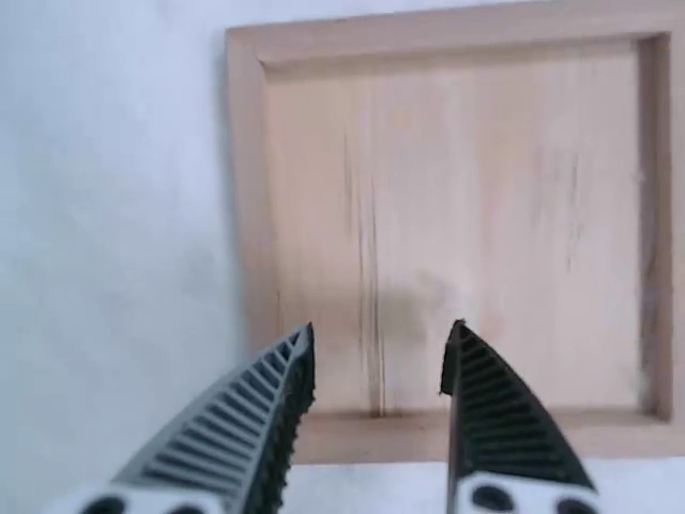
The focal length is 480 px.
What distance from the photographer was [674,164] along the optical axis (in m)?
0.13

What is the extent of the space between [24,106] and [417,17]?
0.11 metres

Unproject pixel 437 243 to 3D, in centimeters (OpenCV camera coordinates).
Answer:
(2.6, -0.4, 13.4)

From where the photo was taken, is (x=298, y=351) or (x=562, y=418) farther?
(x=562, y=418)

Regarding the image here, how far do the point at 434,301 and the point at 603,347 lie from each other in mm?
48

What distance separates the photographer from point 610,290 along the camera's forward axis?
0.434ft

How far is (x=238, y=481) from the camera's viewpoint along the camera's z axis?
7.8 centimetres

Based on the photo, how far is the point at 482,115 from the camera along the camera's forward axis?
5.11 inches

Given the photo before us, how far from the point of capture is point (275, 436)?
8.9cm

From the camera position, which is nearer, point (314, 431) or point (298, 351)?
point (298, 351)

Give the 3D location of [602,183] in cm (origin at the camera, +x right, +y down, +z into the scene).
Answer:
(6.9, -2.0, 13.0)

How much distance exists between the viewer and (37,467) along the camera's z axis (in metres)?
0.15

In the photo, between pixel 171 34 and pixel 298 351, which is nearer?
pixel 298 351

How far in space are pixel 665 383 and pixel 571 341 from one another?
28 mm

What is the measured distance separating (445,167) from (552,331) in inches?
2.13

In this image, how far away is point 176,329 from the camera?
141 mm

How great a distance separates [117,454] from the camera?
0.15 meters

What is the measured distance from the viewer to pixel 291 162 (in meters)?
0.13

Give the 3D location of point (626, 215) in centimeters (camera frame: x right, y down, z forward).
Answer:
(7.6, -1.1, 13.0)

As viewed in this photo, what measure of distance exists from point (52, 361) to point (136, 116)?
0.08 meters

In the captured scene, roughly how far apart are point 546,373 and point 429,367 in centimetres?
3.2
